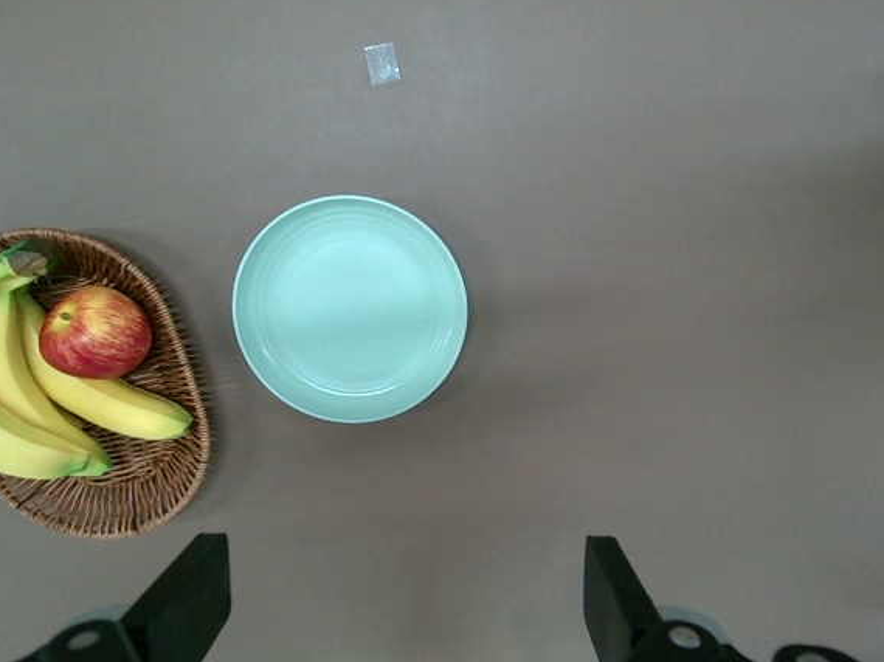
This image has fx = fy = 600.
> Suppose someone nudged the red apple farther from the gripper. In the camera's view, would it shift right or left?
left
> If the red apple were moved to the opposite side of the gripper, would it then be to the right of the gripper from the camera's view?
yes
